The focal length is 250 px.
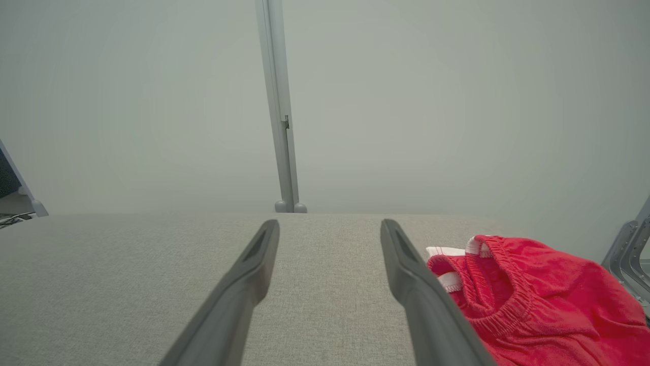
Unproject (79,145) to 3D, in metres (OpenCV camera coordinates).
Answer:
(-0.802, -0.184, 0.803)

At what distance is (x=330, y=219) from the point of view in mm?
455

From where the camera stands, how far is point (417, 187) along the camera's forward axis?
0.722 m

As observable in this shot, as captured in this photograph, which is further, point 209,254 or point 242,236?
point 242,236

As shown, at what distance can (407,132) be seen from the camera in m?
0.658

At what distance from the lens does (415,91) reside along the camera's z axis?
2.003 ft

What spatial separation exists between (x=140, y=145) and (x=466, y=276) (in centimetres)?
93.0

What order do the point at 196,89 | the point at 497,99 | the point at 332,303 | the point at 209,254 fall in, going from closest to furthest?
the point at 332,303, the point at 209,254, the point at 497,99, the point at 196,89

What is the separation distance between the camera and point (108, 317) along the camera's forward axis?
0.264 meters

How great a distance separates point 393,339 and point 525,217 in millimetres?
721

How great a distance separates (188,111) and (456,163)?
768 millimetres

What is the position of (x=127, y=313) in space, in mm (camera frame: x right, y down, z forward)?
(-214, 124, 269)

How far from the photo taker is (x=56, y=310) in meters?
0.275

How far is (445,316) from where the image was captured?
6.3cm

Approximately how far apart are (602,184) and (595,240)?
19.4 cm

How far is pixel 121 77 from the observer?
69.2 centimetres

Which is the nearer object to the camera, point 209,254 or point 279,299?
point 279,299
